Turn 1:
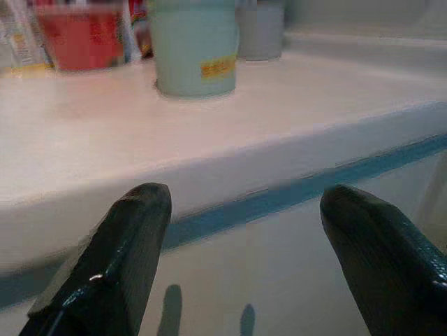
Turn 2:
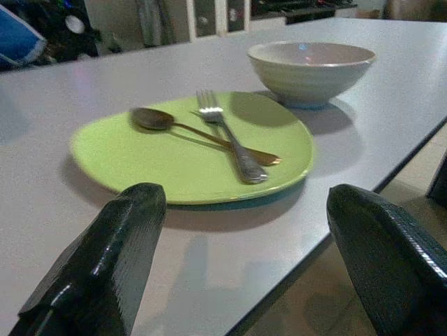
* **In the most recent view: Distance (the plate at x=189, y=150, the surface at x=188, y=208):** 7.7 cm
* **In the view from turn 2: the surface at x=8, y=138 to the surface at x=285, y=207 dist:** 33.0 cm
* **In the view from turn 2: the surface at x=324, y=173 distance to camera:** 24.2 cm
